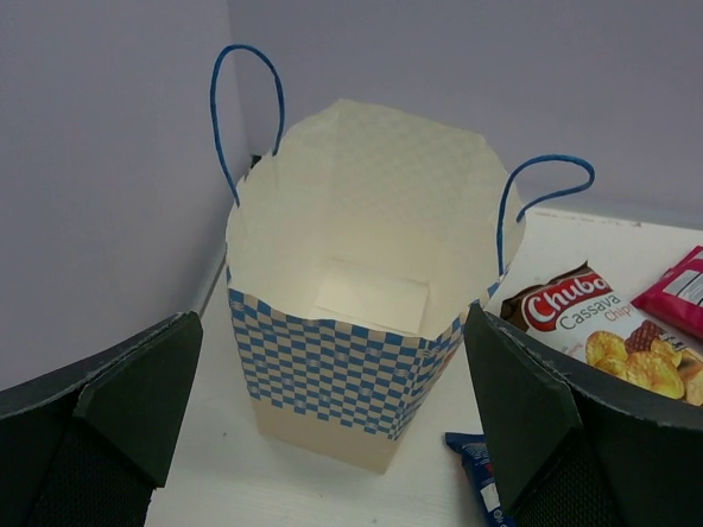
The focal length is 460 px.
Is the spot at (676, 258) nearer the camera than the paper bag seen at (347, 360), or is it the reverse? Pretty sure it's the paper bag seen at (347, 360).
From where the camera stands, is the spot at (187, 486) or the spot at (529, 341) closer? Going with the spot at (529, 341).
How far away does the spot at (44, 74) sit from the point where this was shot? I need it in centimeters. Depth: 35.1 centimetres.
Which of the spot at (342, 387) and the spot at (600, 506) is the camera farther from? The spot at (342, 387) lies farther out.
How far apart, point to point, are the spot at (491, 26) and the paper bag seen at (347, 360)? I need it in centimeters. Roughly 51.6 centimetres.
If you stretched a string from the spot at (600, 506) straight to the spot at (342, 387), how long would it be? I need it in centimeters. It's about 32.8 centimetres.
Depth estimate for the spot at (491, 26), please. I need it in centimeters. Close to 62.4 centimetres.
